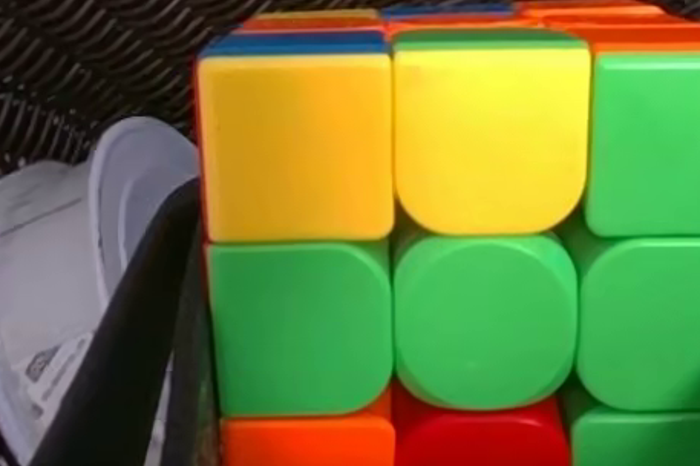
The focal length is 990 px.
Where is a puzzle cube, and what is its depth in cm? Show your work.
Location: (489, 141)
Edges: (491, 28), (491, 233)
Size in the image = 233 − 28 = 205 px
Physical size ≈ 2.1 cm
Distance from the camera = focal length × physical size / size in the image = 990 × 2.1 / 205 = 10.1 cm
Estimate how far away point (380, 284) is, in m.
0.106
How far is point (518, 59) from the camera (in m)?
0.100
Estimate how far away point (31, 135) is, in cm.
30.6
